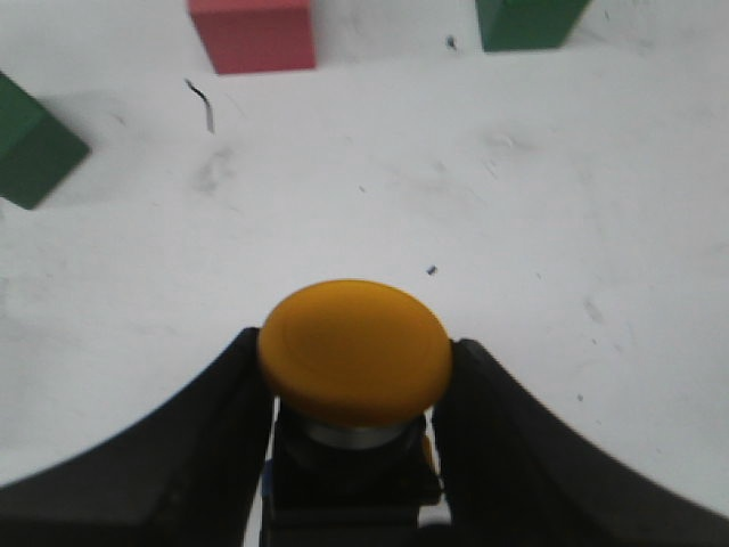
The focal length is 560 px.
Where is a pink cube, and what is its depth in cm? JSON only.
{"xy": [248, 34], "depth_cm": 29.5}
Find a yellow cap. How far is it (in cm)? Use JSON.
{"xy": [355, 353], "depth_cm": 10.3}
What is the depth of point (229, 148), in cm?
32.6
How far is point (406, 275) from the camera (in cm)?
31.4
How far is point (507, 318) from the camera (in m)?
0.311
